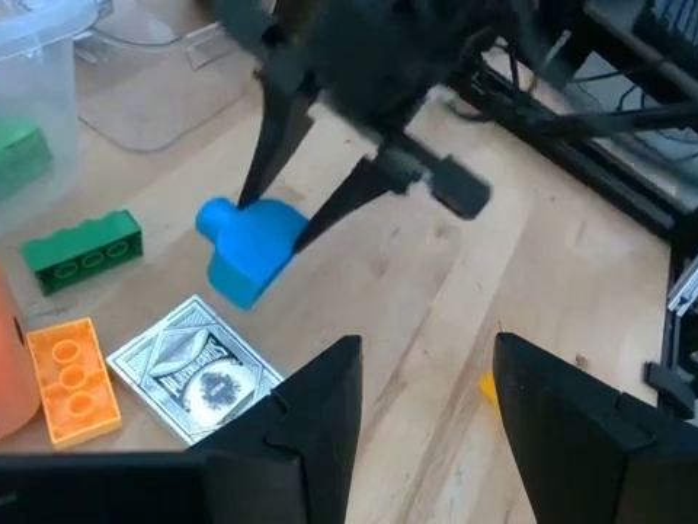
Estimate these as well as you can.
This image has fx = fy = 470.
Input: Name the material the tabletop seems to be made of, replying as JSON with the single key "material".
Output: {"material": "wood"}
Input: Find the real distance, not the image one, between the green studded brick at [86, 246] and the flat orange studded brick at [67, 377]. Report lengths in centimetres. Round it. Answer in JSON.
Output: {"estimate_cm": 8}
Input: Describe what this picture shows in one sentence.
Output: A black gripper holds a blue object above a light tabletop with toy bricks, a card pack and a clear plastic tub, while another gripper's dark jaws show at the bottom.
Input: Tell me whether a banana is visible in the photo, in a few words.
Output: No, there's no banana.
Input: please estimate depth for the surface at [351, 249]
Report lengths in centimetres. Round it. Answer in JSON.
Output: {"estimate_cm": 40}
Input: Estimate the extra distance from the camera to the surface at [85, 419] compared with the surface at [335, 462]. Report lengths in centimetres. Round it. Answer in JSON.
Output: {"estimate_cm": 18}
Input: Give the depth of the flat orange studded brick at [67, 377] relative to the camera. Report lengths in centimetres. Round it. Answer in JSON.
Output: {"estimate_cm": 26}
